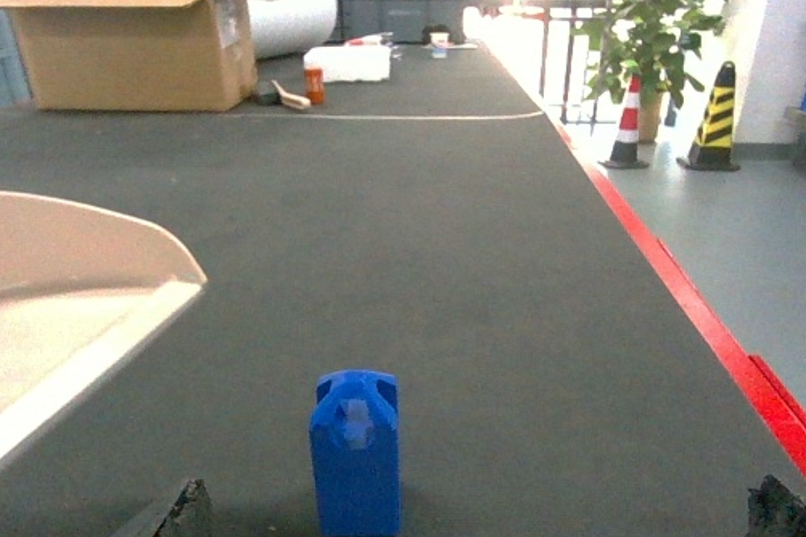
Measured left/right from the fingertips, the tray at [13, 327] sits 22.6 centimeters to the left.
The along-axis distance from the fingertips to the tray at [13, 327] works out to 21.6 centimeters.
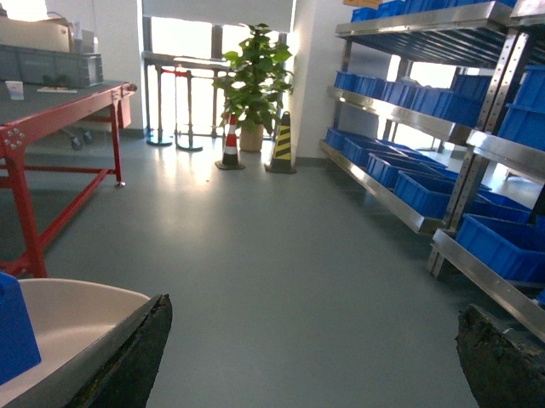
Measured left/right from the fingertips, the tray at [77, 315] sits 18.3 centimeters to the left.
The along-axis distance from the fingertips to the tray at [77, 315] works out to 12.5 centimeters.
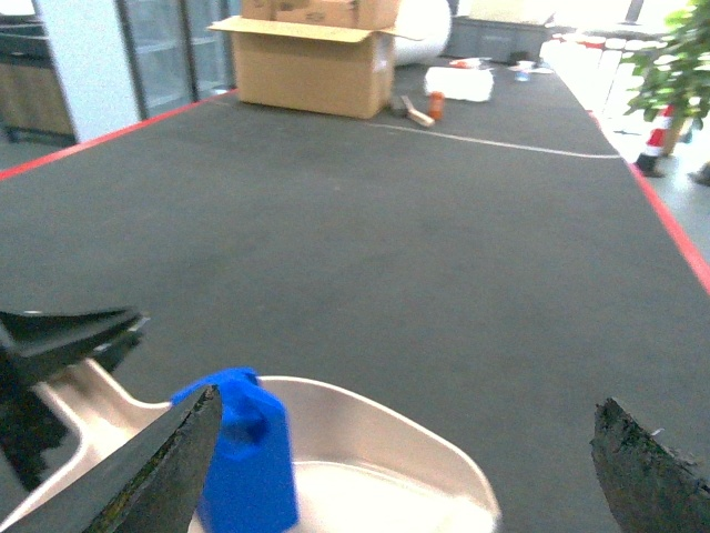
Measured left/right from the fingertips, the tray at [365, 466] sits 0.9 centimeters to the left.
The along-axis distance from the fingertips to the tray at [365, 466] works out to 9.7 centimeters.
